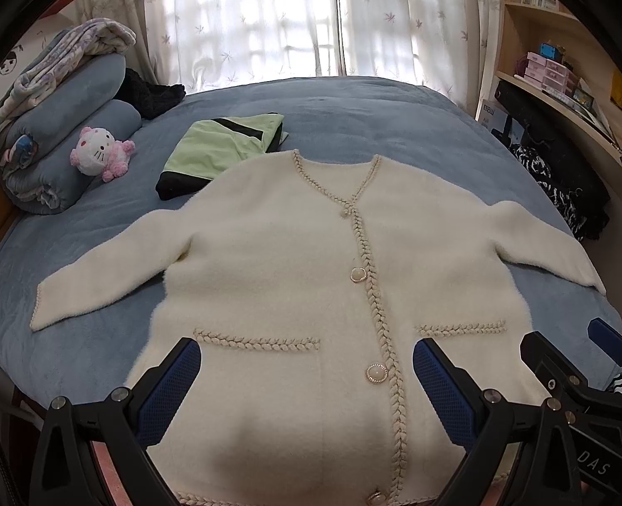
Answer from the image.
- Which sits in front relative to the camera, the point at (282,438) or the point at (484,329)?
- That would be the point at (282,438).
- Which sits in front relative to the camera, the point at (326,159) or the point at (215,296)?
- That would be the point at (215,296).
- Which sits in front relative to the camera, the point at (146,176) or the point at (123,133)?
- That would be the point at (146,176).
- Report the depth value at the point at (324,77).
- 113.7 cm from the camera.
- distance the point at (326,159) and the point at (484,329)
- Roughly 47.2 cm.
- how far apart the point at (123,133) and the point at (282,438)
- 116.3 cm
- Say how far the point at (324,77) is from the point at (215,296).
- Close to 130.8 cm.
